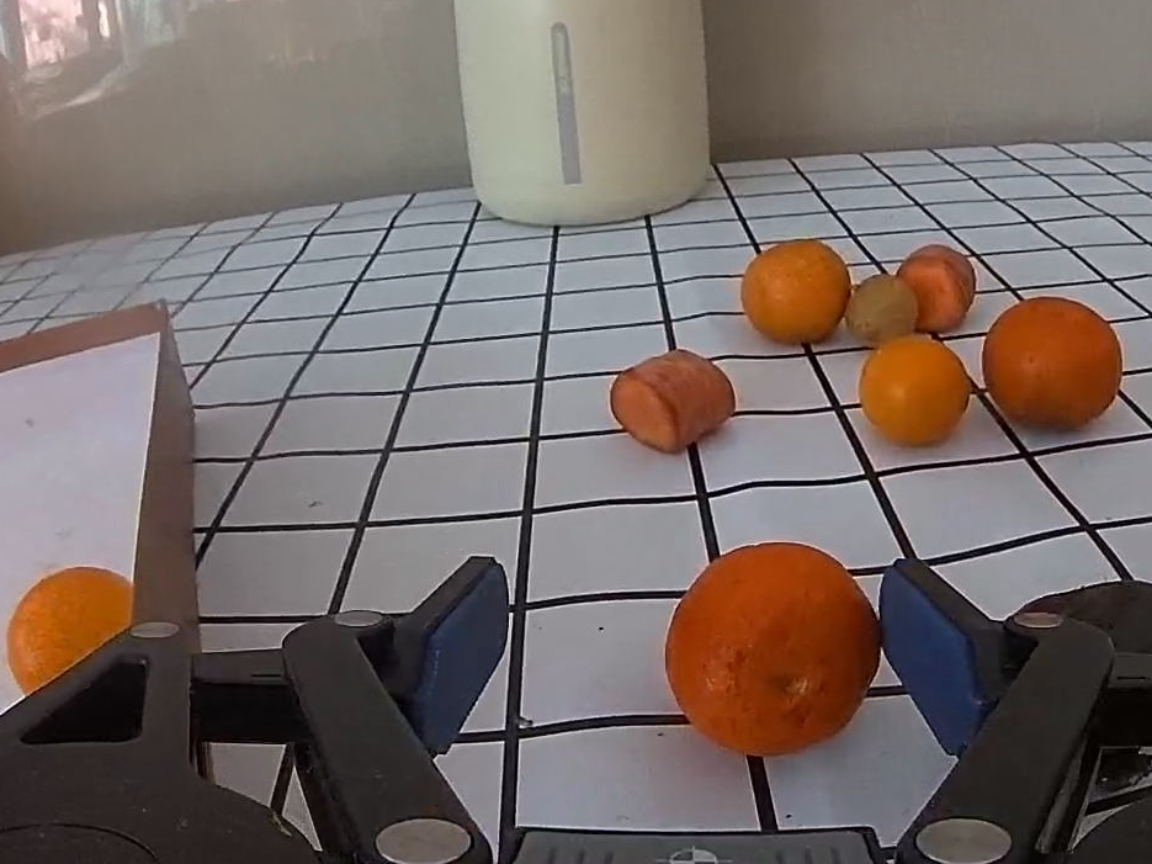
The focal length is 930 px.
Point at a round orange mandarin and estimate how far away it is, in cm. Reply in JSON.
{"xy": [773, 647], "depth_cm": 14.8}
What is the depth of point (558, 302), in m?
0.372
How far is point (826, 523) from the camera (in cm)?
22.8
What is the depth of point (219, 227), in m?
0.518
